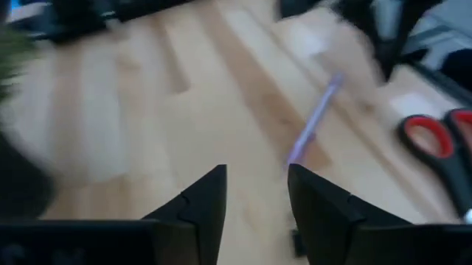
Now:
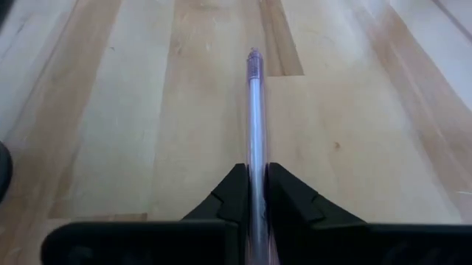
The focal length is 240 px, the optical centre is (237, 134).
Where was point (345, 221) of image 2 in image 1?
on the gripper
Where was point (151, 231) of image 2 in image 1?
on the gripper
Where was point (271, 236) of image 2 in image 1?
moved
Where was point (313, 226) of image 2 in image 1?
on the gripper
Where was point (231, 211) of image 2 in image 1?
on the gripper
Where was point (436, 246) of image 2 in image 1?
on the gripper
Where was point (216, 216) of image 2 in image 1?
on the gripper
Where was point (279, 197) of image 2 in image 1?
on the gripper
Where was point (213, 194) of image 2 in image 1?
on the gripper
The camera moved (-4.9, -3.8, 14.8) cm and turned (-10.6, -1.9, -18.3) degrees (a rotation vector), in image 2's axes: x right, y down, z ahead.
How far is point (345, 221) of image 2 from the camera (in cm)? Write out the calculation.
Same point in image 1: it moves with the camera, so can't triangulate
Estimated depth: about 5.9 cm
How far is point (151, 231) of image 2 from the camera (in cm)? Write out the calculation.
Same point in image 1: it moves with the camera, so can't triangulate
Estimated depth: about 3.4 cm
